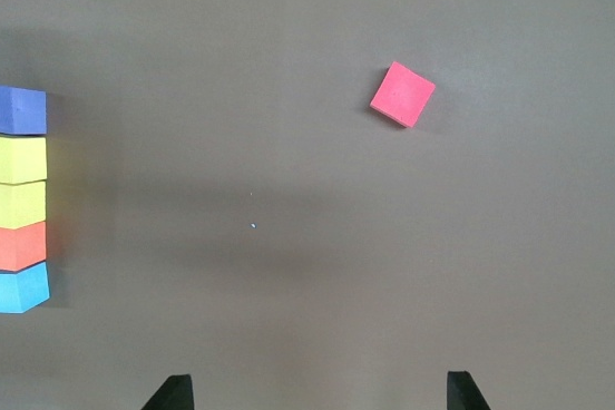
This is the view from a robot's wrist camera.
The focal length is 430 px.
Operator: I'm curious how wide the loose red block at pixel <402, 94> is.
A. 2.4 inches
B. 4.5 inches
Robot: A.
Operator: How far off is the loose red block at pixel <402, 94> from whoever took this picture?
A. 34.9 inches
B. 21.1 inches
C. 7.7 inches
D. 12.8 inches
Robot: B.
